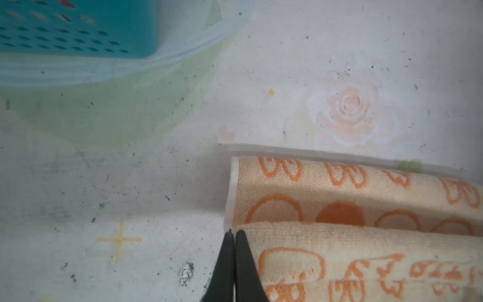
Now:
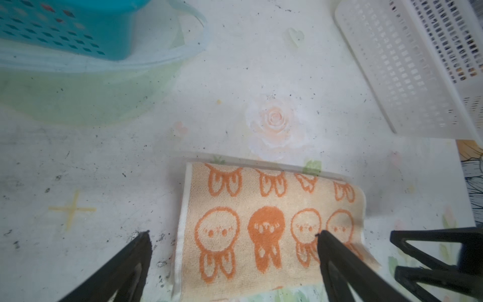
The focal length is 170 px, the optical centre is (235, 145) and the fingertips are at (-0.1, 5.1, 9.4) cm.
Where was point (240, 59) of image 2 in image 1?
[297, 25]
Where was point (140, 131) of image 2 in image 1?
[180, 143]
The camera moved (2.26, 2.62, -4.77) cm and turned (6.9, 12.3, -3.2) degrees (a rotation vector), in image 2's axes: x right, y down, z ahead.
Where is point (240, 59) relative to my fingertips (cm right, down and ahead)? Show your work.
Match in image 1: (297, 25)
Lens distortion: small
Without the rotation = (297, 25) rotated by (-6.9, -12.3, 3.2) degrees = (260, 61)
Parallax in x = 260 − 240 = 20 px
Pixels from centre = 260 − 235 = 25 px
Depth = (focal length × move right − pixels from centre × move ahead) ÷ parallax = (170 × 2.26 − 25 × (-4.77)) ÷ 20 = (384.2 − (-119.25)) ÷ 20 = 503.45 ÷ 20 = 25.2 cm
Right of the camera ≈ 0.7 cm
Down from the camera ≈ -11.9 cm
From the fingertips = (right, down, depth) − fingertips = (0.7, -11.9, 25.2) − (-0.1, 5.1, 9.4) = (0.8, -17.0, 15.8) cm
Between the fingers? no
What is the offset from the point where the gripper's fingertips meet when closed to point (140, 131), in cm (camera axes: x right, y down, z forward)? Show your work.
Match in image 1: (180, 143)
Lens distortion: small
Without the rotation = (180, 143) rotated by (-6.9, -12.3, 3.2) degrees = (135, 160)
Parallax in y = 160 − 131 = 29 px
Pixels from centre = 160 − 145 = 15 px
Depth = (focal length × move down − pixels from centre × move ahead) ÷ parallax = (170 × 2.62 − 15 × (-4.77)) ÷ 29 = (445.4 − (-71.55)) ÷ 29 = 516.95 ÷ 29 = 17.8 cm
Right of the camera = (x − centre x) × depth ÷ focal length = (140 − 235) × 17.8 ÷ 170 = -9.9 cm
Down from the camera = (y − centre y) × depth ÷ focal length = (131 − 145) × 17.8 ÷ 170 = -1.5 cm
From the fingertips = (right, down, depth) − fingertips = (-9.9, -1.5, 17.8) − (-0.1, 5.1, 9.4) = (-9.8, -6.6, 8.4) cm
Between the fingers? no
